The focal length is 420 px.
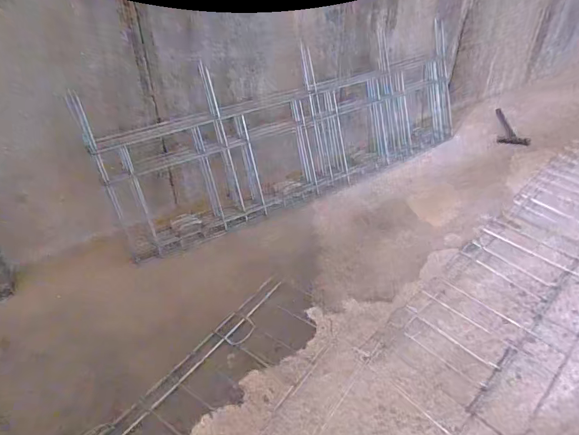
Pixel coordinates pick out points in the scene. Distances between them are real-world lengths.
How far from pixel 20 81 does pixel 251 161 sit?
1.775 ft

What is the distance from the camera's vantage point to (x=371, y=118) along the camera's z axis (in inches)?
54.04

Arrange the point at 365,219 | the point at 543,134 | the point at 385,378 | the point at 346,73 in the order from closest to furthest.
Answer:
the point at 385,378, the point at 365,219, the point at 346,73, the point at 543,134

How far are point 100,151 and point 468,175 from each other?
1.09 meters

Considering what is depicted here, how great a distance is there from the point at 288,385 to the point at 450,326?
0.35 m

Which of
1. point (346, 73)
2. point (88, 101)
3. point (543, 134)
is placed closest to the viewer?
point (88, 101)

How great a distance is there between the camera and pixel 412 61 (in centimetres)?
150.0

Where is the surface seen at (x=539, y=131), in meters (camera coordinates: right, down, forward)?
(1.299, -0.445, 2.160)

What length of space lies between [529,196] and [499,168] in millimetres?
190

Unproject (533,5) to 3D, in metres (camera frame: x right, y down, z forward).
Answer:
(1.045, -0.906, 1.779)

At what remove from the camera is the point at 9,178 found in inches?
35.85

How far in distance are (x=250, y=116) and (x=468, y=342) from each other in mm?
785

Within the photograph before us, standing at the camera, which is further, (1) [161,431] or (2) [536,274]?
(2) [536,274]

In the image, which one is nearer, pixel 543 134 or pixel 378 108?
pixel 378 108

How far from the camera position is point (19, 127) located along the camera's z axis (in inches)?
35.34

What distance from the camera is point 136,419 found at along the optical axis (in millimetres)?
686

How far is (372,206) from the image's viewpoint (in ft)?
3.97

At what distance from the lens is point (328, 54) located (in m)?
1.27

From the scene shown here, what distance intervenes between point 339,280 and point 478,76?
1.32 meters

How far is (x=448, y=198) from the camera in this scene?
1242mm

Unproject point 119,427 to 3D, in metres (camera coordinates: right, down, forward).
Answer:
(-0.275, 0.339, 0.674)

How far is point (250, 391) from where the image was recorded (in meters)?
0.72
